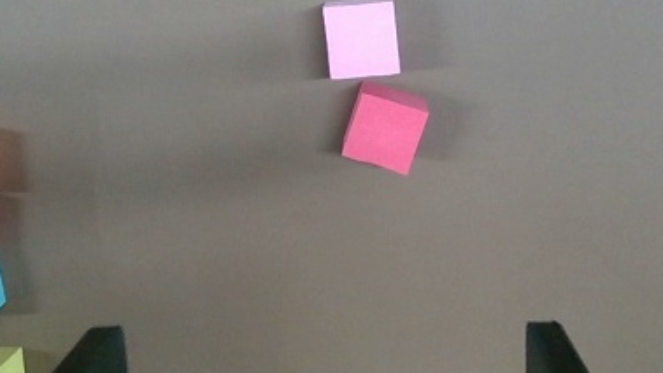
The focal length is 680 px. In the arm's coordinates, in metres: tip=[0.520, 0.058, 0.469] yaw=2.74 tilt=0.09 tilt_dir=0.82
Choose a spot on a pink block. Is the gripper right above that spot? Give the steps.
Pink block: pixel (363, 37)
Going straight down, the gripper lands at: (369, 62)
Offset right in the image ≈ -0.005 m
Offset up in the image ≈ 0.021 m
Image right, in the arm's axes = (cos(yaw), sin(yaw)) = (cos(2.74), sin(2.74)) = (-0.920, 0.391)
Image up, in the arm's axes = (-sin(yaw), cos(yaw)) = (-0.391, -0.920)
Move = offset right × image right + offset up × image up = -0.005 × (-0.920, 0.391) + 0.021 × (-0.391, -0.920) = (-0.004, -0.021) m
Goal = tip + move = (0.520, 0.058) + (-0.004, -0.021) = (0.516, 0.037) m
Length of the move = √((-0.004)² + (-0.021)²) = 0.021 m
Lined up (within 0.02 m)? 0.021 ≥ 0.02, so no
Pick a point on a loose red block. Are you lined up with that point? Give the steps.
Loose red block: pixel (384, 128)
Going straight down, the gripper lands at: (369, 62)
Offset right in the image ≈ 0.012 m
Offset up in the image ≈ -0.059 m
Image right, in the arm's axes = (cos(yaw), sin(yaw)) = (cos(2.74), sin(2.74)) = (-0.920, 0.391)
Image up, in the arm's axes = (-sin(yaw), cos(yaw)) = (-0.391, -0.920)
Move = offset right × image right + offset up × image up = 0.012 × (-0.920, 0.391) + (-0.059) × (-0.391, -0.920) = (0.012, 0.059) m
Goal = tip + move = (0.520, 0.058) + (0.012, 0.059) = (0.532, 0.117) m
Length of the move = √(0.012² + 0.059²) = 0.060 m
Lined up (within 0.02 m)? 0.060 ≥ 0.02, so no
